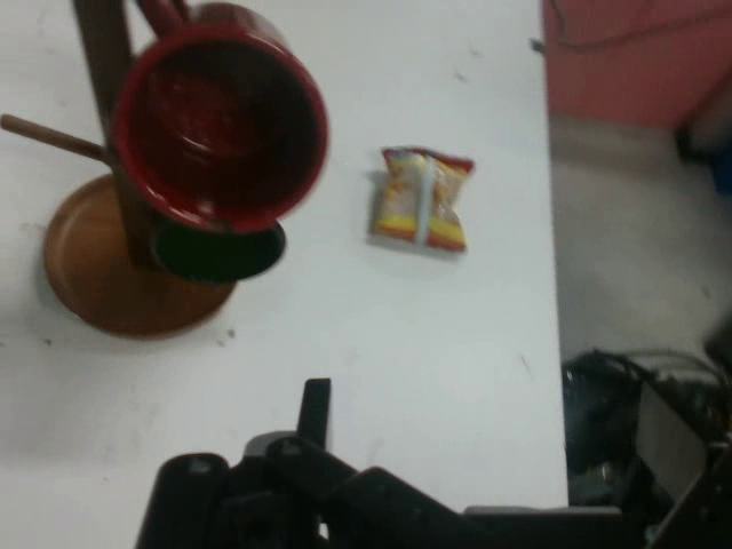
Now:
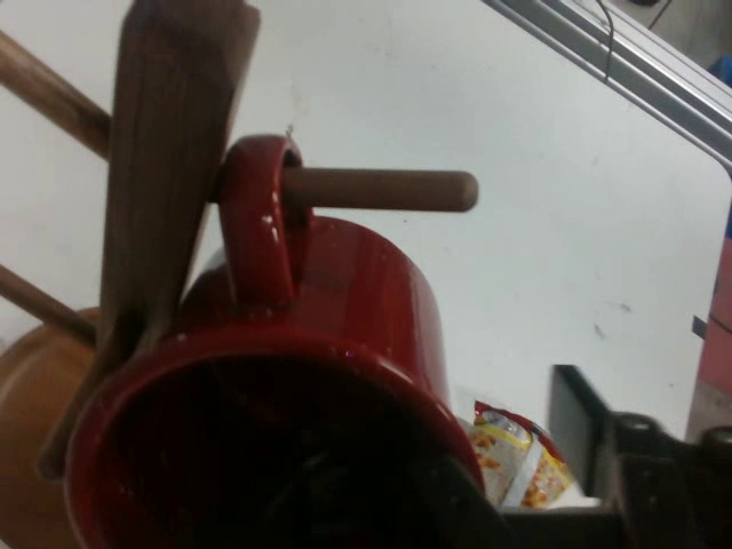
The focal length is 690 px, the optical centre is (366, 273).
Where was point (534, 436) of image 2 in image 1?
[428, 155]
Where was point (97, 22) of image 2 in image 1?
out of view
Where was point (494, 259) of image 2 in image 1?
[364, 55]
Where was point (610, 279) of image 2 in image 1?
[457, 37]
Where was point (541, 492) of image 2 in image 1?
[444, 187]
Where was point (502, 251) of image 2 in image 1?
[368, 47]
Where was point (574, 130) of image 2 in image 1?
out of view
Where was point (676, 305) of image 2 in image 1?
[514, 37]
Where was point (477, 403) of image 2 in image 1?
[385, 151]
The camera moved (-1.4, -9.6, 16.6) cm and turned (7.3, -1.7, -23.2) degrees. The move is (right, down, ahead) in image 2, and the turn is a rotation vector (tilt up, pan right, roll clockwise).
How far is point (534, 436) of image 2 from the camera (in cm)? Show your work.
Same point in image 1: (428, 155)
Lens distortion: small
Without the rotation = (428, 155) rotated by (-7.3, 1.7, 23.2) degrees = (471, 279)
Shift in y = 279 - 436 = -157 px
Pixels from centre = 279 - 273 = 6 px
Depth = (focal length * move down - pixels from centre * move ahead) / shift = (690 * (-9.6) - 6 * 16.6) / (-157) = (-6624 - 99.6) / (-157) = -6723.6 / (-157) = 42.8 cm
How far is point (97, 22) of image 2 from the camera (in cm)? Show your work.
Same point in image 1: out of view, so can't triangulate
Estimated depth: about 49.4 cm
